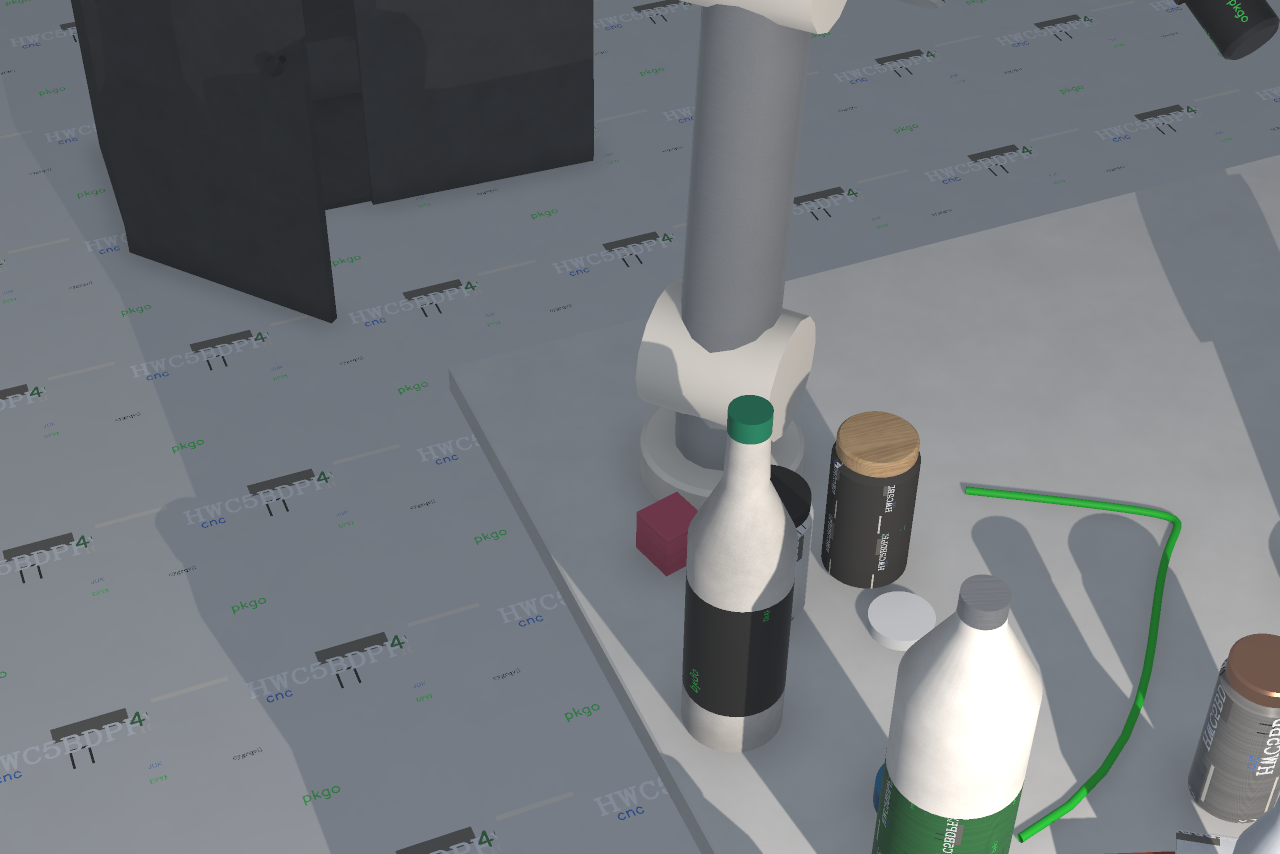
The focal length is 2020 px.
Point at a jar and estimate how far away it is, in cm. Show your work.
Location: (871, 499)
Edges: (863, 587), (880, 411)
Apparent size = sqrt((880 - 863)^2 + (587 - 411)^2) = 177 px
Actual size ≈ 14.5 cm
Distance from the camera = focal length * actual size / apparent size = 2020 * 14.5 / 177 = 165.5 cm
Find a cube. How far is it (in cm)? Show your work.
Location: (665, 532)
Edges: (645, 555), (692, 506)
Apparent size = sqrt((692 - 645)^2 + (555 - 506)^2) = 68 px
Actual size ≈ 5.5 cm
Distance from the camera = focal length * actual size / apparent size = 2020 * 5.5 / 68 = 163.4 cm
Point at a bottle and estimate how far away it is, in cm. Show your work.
Location: (960, 732)
Edges: (893, 708), (1034, 729)
Apparent size = sqrt((1034 - 893)^2 + (729 - 708)^2) = 143 px
Actual size ≈ 8.5 cm
Distance from the camera = focal length * actual size / apparent size = 2020 * 8.5 / 143 = 120.1 cm
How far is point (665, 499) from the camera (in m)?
1.628
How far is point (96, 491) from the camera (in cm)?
263.2
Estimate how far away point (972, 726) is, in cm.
119.9
